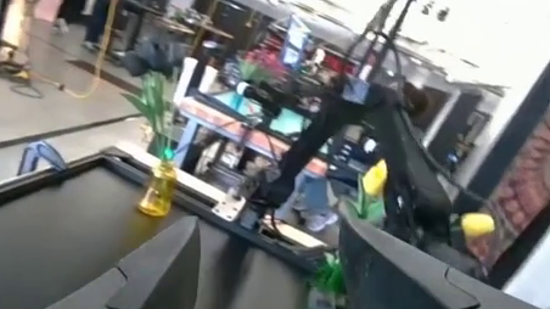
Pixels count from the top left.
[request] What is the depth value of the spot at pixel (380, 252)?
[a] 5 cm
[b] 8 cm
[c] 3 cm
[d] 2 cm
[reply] b
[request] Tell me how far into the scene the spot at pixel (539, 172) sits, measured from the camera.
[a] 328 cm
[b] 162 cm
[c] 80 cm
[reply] a
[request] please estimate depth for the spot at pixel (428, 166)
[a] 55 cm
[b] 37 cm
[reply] a
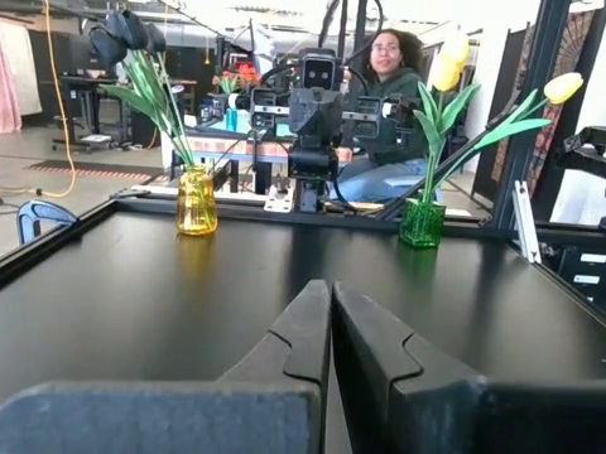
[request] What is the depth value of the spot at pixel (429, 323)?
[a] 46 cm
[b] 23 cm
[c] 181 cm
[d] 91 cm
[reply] a
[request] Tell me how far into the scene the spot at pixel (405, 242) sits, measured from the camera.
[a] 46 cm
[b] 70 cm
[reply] b
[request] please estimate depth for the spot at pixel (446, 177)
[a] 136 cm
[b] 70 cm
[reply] b
